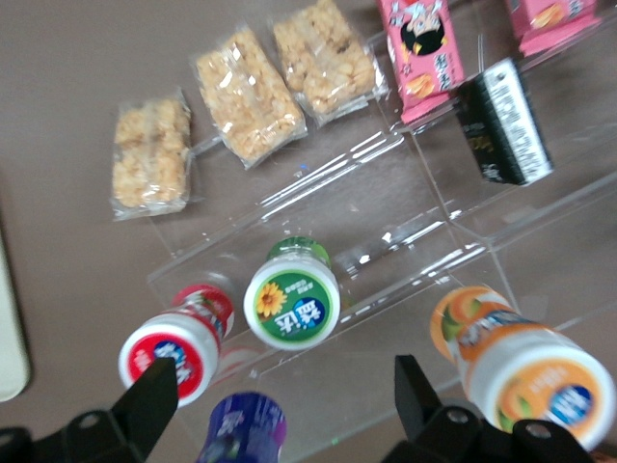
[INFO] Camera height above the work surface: 370 mm
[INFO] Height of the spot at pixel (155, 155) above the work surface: 46 mm
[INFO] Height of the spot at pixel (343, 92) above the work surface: 54 mm
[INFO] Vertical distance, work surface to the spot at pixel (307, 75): 42 mm
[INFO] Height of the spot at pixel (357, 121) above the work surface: 0 mm
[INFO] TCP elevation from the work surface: 227 mm
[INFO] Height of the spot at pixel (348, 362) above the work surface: 0 mm
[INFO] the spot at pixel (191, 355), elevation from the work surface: 169 mm
